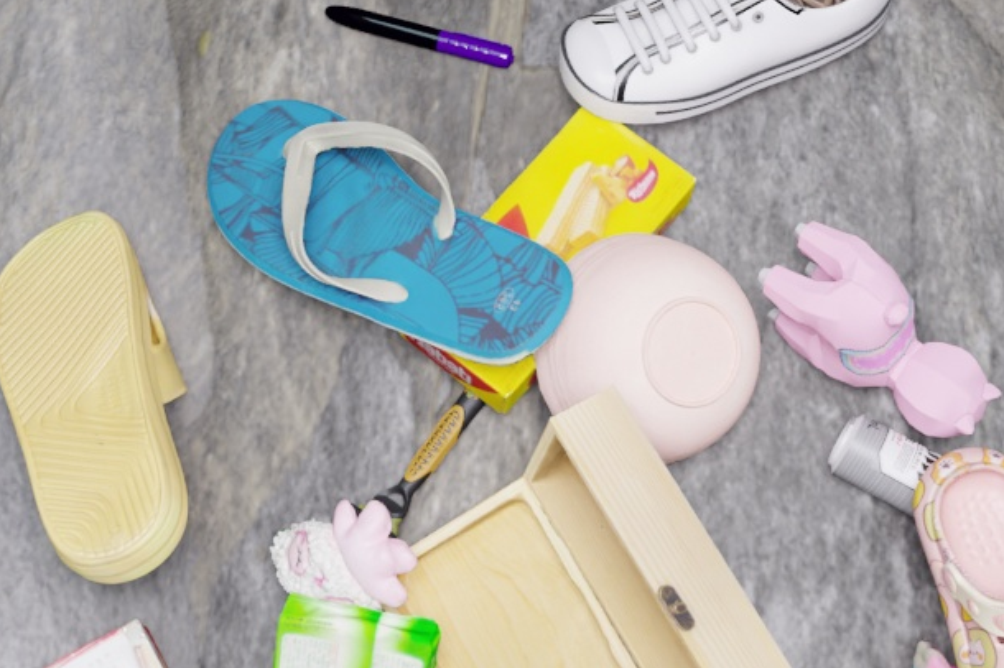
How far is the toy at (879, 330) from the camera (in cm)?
96.5
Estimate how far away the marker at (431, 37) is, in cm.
104.1
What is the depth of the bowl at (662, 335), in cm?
94.1
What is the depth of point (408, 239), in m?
0.914
